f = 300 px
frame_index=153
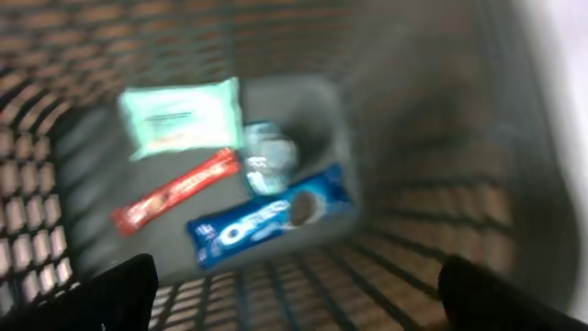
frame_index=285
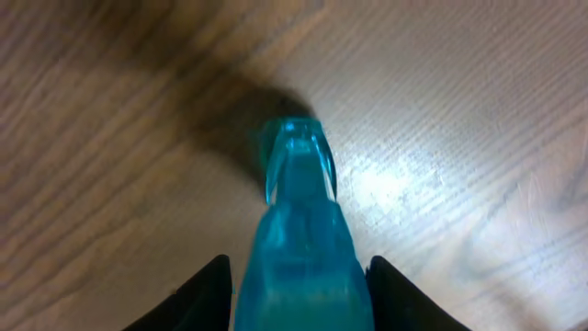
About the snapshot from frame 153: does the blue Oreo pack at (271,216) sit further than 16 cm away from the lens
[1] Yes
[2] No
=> [1] Yes
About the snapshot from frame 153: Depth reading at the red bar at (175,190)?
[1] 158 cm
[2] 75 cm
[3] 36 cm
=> [3] 36 cm
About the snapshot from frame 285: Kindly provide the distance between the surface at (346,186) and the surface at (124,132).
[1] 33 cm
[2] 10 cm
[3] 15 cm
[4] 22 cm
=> [3] 15 cm
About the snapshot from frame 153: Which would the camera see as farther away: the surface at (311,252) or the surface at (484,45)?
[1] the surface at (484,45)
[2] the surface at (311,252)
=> [2] the surface at (311,252)
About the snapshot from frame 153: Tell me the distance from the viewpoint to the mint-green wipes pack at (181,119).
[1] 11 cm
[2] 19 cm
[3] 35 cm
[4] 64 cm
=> [3] 35 cm
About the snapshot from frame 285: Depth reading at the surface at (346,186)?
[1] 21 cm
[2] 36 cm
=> [1] 21 cm
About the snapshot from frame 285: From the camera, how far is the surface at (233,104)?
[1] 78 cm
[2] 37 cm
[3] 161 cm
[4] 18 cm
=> [4] 18 cm
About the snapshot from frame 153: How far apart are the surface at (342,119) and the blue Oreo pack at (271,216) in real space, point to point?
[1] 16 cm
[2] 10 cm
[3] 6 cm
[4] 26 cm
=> [1] 16 cm
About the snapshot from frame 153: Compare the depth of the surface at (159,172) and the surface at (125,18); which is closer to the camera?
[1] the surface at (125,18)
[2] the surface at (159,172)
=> [1] the surface at (125,18)
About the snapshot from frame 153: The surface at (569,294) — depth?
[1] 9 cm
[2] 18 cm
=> [2] 18 cm
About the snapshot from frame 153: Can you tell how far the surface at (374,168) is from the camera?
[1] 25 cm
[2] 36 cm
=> [2] 36 cm
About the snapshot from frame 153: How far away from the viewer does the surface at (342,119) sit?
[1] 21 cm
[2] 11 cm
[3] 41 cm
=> [3] 41 cm
